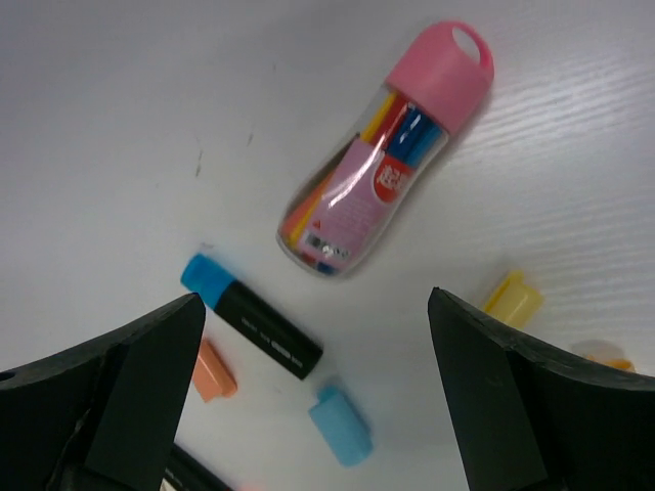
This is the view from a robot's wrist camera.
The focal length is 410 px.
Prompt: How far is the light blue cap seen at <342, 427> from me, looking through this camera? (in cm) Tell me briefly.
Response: 23.1 cm, roughly.

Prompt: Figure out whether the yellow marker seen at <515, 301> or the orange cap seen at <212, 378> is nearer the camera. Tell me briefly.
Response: The yellow marker sits closer.

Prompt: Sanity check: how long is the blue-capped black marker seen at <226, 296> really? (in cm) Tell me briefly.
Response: That's around 10.3 cm.

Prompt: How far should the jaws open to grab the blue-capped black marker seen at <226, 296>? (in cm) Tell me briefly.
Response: I'd estimate 2.5 cm.

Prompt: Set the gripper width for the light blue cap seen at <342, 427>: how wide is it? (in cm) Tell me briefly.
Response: 2.5 cm wide.

